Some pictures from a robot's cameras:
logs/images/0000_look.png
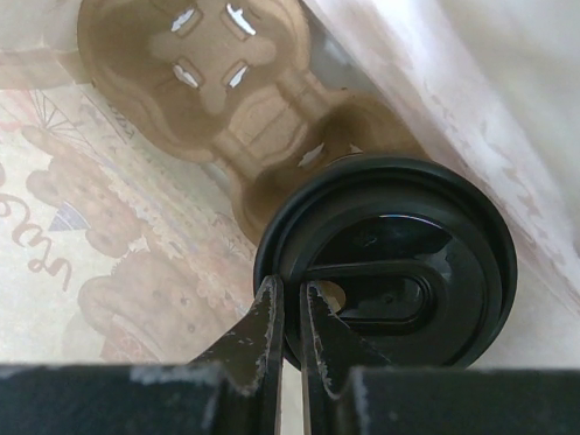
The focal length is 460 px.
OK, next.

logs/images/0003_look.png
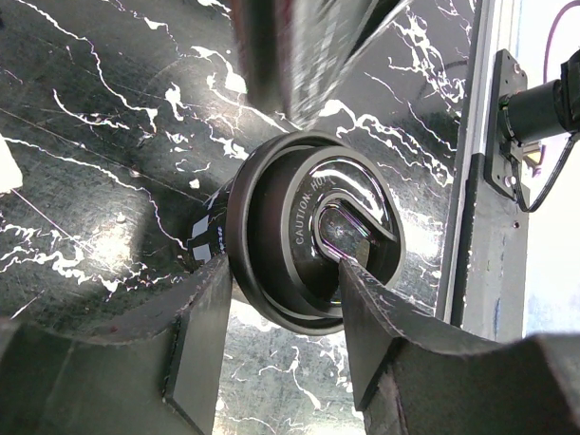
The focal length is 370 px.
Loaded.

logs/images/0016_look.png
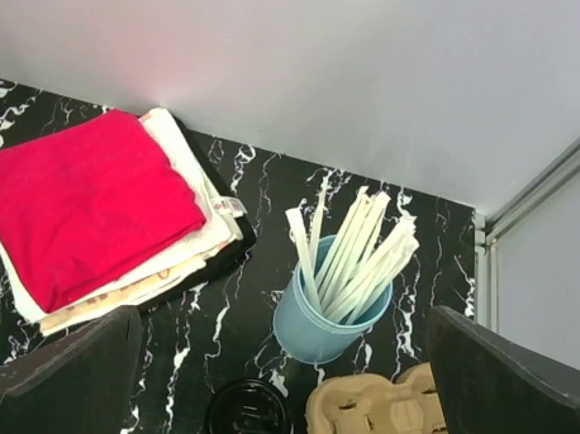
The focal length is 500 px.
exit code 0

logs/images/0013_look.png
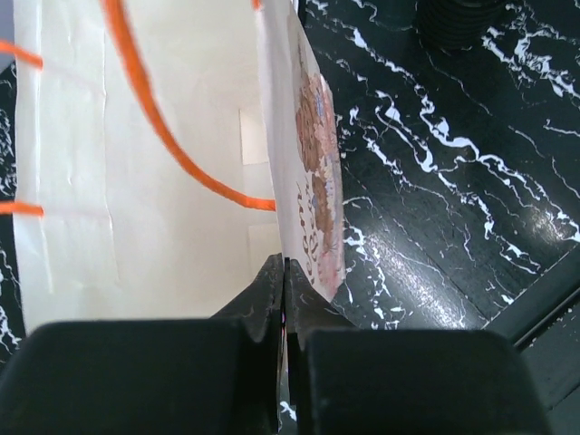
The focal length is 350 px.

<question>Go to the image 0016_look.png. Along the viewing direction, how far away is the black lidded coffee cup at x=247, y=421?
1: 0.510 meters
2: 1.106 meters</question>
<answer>1</answer>
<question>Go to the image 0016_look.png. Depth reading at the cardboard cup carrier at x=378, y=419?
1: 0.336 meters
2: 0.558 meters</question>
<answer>2</answer>
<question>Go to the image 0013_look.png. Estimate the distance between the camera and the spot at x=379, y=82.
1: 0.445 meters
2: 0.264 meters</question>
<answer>1</answer>
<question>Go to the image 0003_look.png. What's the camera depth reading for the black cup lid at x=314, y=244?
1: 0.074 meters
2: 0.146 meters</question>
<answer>2</answer>
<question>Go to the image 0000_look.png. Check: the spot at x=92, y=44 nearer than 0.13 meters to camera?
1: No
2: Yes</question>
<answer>1</answer>
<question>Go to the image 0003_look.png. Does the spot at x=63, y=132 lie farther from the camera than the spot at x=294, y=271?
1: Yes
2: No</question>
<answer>1</answer>
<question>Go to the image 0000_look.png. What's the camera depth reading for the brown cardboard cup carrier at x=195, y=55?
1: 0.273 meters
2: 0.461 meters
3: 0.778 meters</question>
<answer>1</answer>
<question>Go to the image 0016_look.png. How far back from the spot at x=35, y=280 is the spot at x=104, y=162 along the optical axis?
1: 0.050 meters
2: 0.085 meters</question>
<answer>2</answer>
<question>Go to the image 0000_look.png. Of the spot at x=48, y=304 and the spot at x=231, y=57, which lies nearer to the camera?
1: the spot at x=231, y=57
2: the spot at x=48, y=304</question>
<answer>2</answer>
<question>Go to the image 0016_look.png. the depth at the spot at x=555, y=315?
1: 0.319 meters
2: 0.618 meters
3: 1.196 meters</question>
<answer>2</answer>
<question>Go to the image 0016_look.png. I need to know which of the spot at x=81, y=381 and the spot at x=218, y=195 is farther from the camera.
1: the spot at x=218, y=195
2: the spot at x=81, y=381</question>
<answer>1</answer>
